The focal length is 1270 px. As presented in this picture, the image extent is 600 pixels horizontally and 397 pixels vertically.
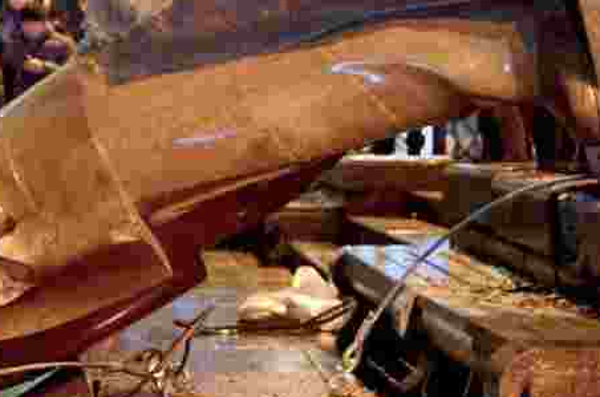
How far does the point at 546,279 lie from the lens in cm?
398

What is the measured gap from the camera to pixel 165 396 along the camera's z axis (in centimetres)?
350

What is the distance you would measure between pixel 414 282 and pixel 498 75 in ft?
4.40

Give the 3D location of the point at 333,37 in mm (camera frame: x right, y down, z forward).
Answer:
(84, -399, 3142)

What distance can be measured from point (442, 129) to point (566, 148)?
6153 mm

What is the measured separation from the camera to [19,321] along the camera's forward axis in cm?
333

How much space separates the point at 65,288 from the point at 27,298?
10 cm

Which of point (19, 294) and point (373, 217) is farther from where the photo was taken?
point (373, 217)

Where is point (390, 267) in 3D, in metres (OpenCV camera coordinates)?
(0.32, 0.24, 4.61)

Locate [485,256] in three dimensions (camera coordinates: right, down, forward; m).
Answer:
(0.68, 0.21, 4.78)

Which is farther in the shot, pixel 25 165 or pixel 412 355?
pixel 412 355

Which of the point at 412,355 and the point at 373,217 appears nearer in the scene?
the point at 412,355

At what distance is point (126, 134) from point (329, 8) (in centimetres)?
60

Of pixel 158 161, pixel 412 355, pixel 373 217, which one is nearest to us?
pixel 158 161

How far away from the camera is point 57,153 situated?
127 inches

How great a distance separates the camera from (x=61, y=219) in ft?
10.6

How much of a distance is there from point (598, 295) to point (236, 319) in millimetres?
2167

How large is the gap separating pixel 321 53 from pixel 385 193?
18.9 ft

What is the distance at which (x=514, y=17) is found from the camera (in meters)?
3.06

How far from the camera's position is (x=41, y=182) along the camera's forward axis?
10.6ft

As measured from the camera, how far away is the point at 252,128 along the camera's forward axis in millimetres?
3124

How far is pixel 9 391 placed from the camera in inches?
145

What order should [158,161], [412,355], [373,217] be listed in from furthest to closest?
1. [373,217]
2. [412,355]
3. [158,161]
